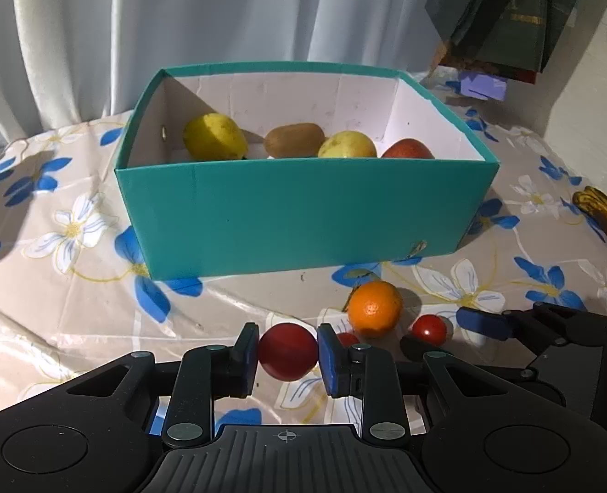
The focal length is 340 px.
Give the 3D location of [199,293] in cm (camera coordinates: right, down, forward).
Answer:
(-8.2, 3.7, 26.0)

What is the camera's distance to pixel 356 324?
234 mm

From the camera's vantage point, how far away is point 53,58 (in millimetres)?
336

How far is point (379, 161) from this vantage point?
0.706 ft

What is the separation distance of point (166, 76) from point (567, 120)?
2.298 feet

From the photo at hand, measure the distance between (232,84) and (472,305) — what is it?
33.7cm

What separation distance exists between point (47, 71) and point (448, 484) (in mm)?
575

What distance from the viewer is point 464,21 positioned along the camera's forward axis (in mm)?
376

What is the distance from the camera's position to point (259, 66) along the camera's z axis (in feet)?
1.125

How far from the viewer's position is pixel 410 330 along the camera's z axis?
256 mm

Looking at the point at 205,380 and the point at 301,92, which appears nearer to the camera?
the point at 205,380

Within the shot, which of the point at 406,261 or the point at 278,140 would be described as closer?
the point at 406,261

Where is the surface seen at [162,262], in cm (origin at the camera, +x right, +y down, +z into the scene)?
(-10.8, 1.2, 24.8)

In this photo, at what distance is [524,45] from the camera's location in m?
0.360

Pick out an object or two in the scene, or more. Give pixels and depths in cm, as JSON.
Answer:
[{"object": "red tomato", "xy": [288, 357], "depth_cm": 12.7}, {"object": "teal box", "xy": [303, 212], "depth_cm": 23.8}, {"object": "red fruit", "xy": [406, 149], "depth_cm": 31.8}, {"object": "lemon", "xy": [213, 135], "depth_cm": 33.4}, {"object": "kiwi", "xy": [295, 140], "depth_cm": 37.2}, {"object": "yellow fruit", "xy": [346, 144], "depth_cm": 32.9}]

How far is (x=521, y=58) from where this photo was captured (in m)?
0.374

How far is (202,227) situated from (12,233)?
254mm

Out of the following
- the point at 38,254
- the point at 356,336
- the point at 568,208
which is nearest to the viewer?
the point at 356,336
